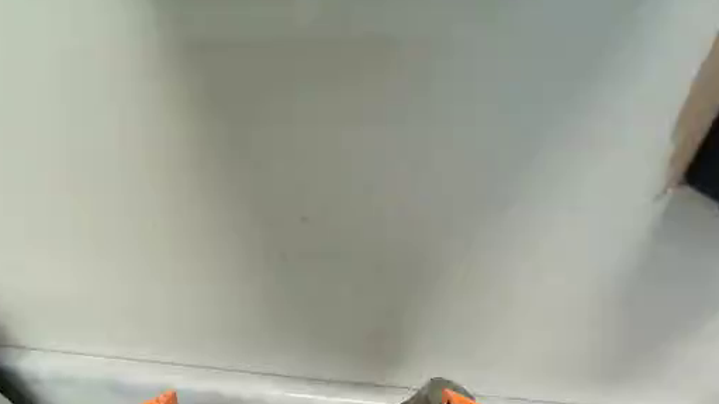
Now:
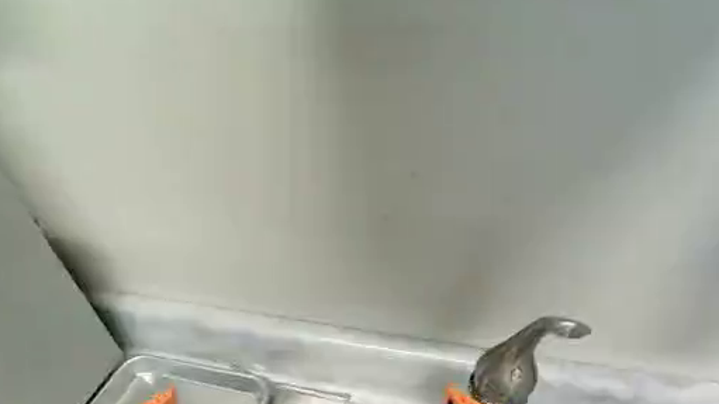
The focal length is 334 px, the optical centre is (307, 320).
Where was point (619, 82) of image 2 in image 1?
[497, 117]
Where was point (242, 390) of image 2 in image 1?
out of view
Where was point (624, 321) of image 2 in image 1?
[546, 357]
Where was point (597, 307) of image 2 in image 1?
[517, 345]
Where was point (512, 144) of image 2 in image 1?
[397, 186]
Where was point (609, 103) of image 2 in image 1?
[490, 140]
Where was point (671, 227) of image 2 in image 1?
[577, 263]
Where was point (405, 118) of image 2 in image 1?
[280, 162]
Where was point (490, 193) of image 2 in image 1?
[385, 236]
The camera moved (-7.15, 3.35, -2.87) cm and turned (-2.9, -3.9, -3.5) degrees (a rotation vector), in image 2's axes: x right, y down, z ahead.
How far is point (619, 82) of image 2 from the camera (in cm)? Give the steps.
In image 1: (497, 117)
Lens distortion: too large to triangulate
Depth ≈ 20.8 cm
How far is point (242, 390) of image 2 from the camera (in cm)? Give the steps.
In image 1: out of view, so can't triangulate
Depth ≈ 46.7 cm
